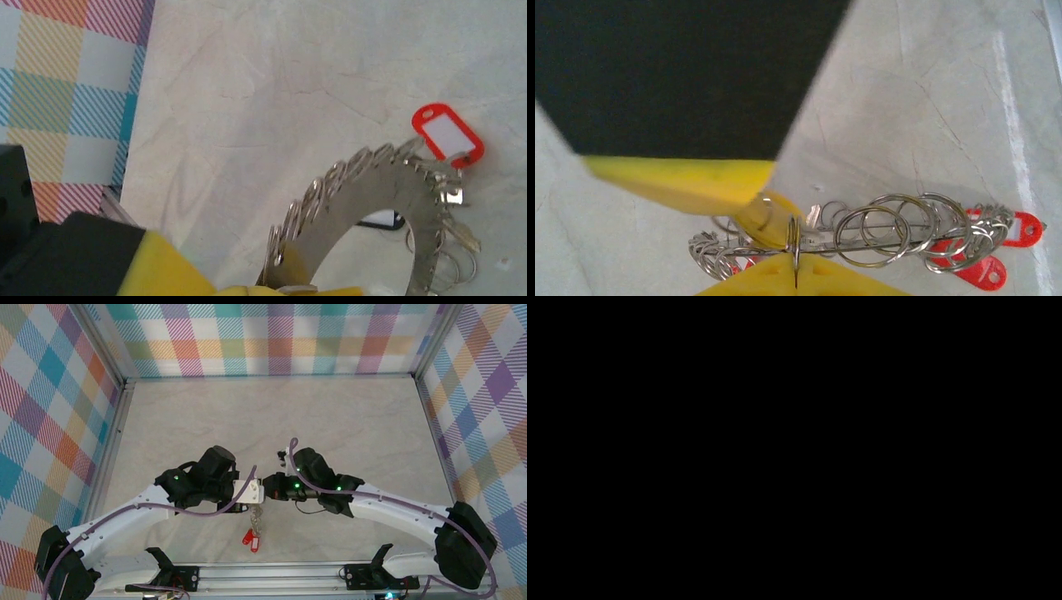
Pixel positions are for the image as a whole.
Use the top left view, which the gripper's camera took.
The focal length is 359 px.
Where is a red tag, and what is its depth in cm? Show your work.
Position in the image: (446, 134)
Endpoints: (421, 108), (472, 163)
Size in pixels = √((472 − 421)² + (163 − 108)²) = 75 px
True size ≈ 4.4 cm
Depth = focal length × true size / size in pixels = 359 × 4.4 / 75 = 21.1 cm
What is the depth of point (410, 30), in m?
0.225
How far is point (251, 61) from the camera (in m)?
0.348
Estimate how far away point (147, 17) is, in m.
0.622
